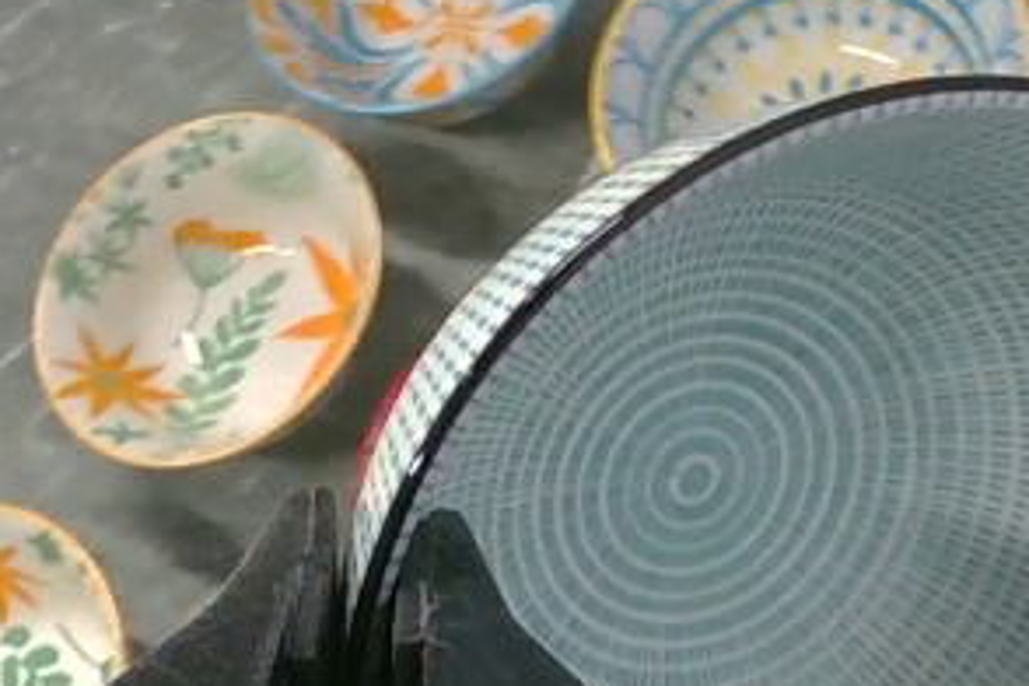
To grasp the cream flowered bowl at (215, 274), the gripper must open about 10.3 cm.
